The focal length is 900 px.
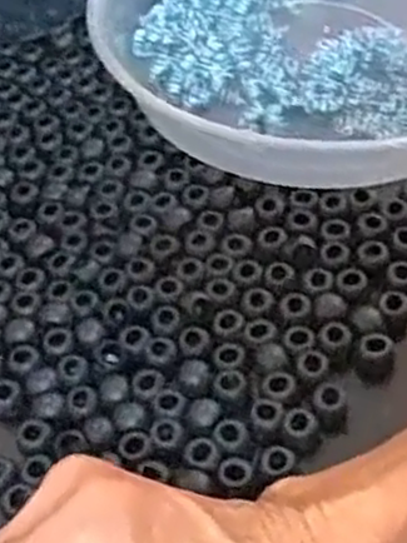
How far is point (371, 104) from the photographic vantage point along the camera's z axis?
44.2 centimetres

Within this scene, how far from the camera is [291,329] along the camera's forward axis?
1.215 feet

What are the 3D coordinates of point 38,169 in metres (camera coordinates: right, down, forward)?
(-0.084, -0.052, 0.449)

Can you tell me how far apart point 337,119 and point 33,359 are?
186 mm

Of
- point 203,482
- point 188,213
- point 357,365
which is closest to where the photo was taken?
point 203,482

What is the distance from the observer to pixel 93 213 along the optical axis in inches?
16.65

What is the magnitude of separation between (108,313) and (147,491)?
0.461 ft

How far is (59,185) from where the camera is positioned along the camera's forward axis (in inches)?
17.24

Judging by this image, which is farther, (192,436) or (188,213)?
(188,213)

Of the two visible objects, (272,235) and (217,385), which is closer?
(217,385)

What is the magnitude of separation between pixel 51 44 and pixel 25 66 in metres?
0.03

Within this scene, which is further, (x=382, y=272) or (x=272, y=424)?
(x=382, y=272)

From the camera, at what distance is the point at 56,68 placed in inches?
19.67

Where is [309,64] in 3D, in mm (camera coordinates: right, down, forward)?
(55, -107, 462)

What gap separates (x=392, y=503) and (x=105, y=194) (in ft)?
0.70

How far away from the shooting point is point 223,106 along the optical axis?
449 mm

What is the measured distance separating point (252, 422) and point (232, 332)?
0.04 m

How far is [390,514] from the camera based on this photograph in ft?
0.92

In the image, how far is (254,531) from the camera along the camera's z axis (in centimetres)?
27.2

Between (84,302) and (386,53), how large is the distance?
0.681 ft

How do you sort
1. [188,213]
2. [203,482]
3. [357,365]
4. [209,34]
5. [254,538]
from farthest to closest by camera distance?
1. [209,34]
2. [188,213]
3. [357,365]
4. [203,482]
5. [254,538]

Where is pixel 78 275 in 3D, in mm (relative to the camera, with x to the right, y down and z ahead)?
(-56, 2, 401)

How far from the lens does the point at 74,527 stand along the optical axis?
241 millimetres
